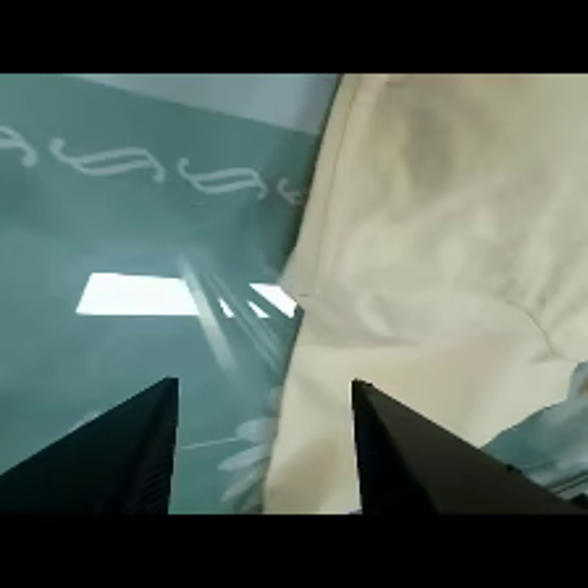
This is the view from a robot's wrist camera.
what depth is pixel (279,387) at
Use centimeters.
Pixel (279,387) sits about 27.2 cm away.
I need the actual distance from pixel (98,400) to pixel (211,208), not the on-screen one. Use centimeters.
Straight line: 7.7 cm.
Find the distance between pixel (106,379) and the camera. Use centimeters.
21.2 cm from the camera.
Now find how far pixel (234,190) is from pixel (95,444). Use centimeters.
approx 12.5 cm
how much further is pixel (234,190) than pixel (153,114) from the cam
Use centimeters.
3.0 cm, approximately.
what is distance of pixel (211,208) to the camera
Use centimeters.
19.5 cm or so.
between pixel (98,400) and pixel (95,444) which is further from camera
Pixel (98,400), I'd say.
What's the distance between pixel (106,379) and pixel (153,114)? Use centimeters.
Estimated: 9.1 cm.
